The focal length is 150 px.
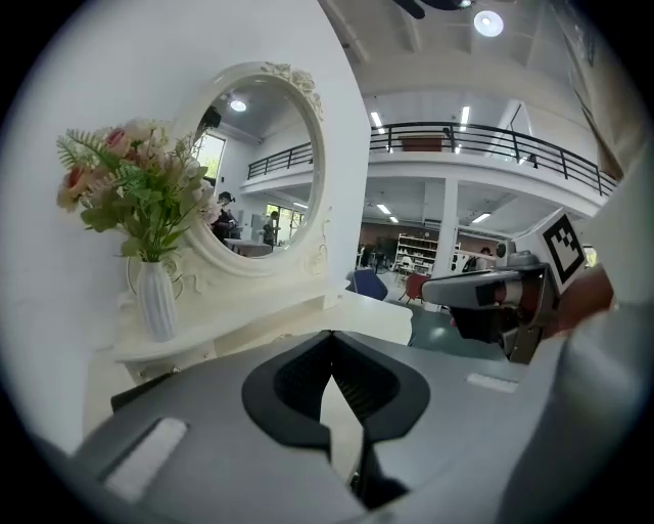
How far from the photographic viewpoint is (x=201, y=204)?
0.693 ft

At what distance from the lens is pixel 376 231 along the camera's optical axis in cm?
507.0

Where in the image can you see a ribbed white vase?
(156, 300)

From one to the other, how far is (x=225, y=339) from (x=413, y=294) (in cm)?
343.3

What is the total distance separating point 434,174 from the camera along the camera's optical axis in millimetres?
2158

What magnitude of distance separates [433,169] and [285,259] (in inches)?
118.25

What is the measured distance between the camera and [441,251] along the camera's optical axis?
7.494 feet

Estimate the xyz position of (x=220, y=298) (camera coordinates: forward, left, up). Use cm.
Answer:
(33.3, 27.1, -9.6)

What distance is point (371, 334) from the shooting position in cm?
46.5

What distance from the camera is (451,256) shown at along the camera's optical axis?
2.243 m

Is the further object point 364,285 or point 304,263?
point 364,285

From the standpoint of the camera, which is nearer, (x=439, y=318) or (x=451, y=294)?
(x=451, y=294)

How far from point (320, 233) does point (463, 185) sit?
3.172 meters

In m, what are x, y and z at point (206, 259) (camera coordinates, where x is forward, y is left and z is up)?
(0.292, 0.272, 0.001)

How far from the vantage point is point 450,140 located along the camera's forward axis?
79.73 inches

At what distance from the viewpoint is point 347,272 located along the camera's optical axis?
110.2cm

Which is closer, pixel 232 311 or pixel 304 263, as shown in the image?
pixel 232 311

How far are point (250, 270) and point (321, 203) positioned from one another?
36.7cm
